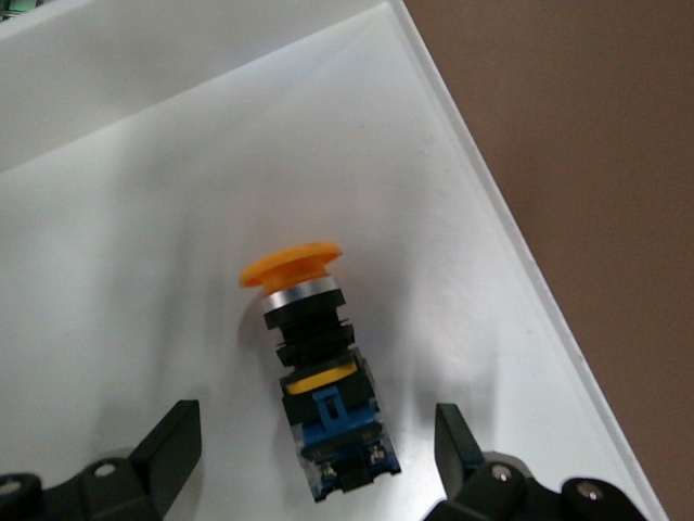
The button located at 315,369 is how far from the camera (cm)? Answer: 12.8
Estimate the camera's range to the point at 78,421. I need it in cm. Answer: 16.7
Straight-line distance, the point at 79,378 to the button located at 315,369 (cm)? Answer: 10.8
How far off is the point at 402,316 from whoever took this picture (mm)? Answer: 168
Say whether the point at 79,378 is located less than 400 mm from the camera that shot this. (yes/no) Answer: yes
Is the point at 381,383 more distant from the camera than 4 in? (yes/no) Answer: yes
